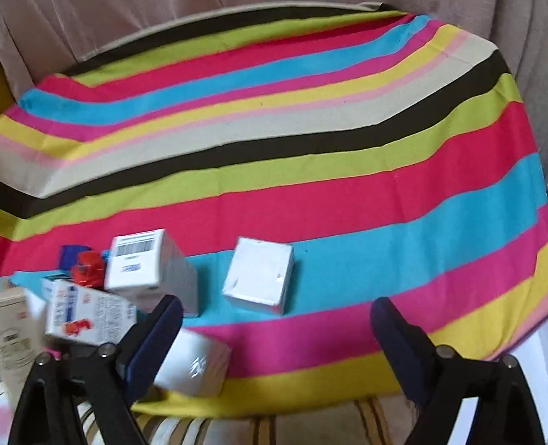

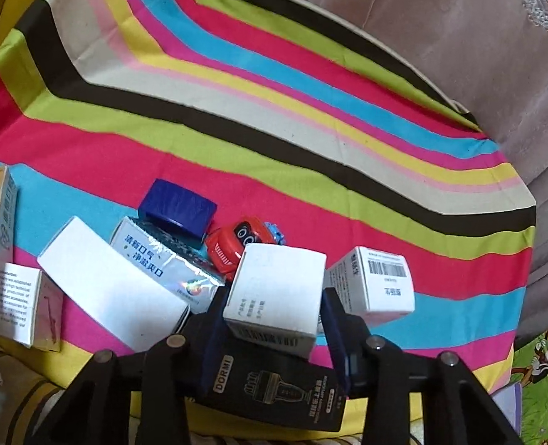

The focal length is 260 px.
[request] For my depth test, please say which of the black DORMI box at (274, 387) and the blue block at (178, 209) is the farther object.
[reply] blue block
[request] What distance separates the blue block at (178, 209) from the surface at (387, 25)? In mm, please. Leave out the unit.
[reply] 544
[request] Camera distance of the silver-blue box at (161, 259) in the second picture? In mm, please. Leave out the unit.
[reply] 127
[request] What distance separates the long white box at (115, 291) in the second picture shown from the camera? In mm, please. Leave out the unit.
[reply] 102
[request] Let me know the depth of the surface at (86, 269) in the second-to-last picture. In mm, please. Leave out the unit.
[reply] 171
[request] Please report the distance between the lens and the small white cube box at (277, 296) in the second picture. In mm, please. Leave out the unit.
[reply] 102
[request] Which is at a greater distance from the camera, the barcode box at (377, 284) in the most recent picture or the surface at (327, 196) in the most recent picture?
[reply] surface at (327, 196) in the most recent picture
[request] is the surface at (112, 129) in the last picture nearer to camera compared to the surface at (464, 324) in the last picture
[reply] yes
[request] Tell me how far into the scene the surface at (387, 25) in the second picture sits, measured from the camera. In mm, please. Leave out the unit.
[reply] 375
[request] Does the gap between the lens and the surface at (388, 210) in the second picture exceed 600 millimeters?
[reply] no
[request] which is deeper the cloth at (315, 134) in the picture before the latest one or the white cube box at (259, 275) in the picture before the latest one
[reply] cloth
